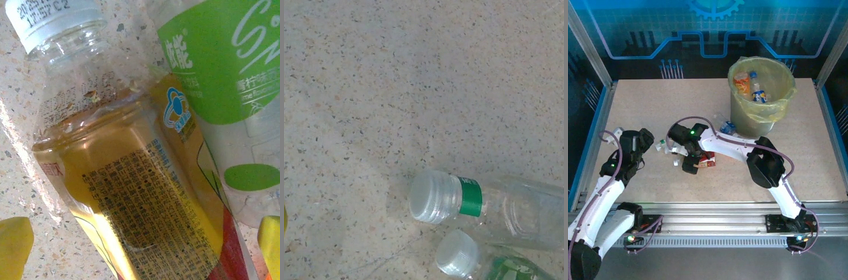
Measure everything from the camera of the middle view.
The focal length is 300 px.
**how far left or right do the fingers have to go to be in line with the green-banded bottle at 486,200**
right: 4.6cm

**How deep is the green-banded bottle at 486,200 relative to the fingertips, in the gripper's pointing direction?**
10.7cm

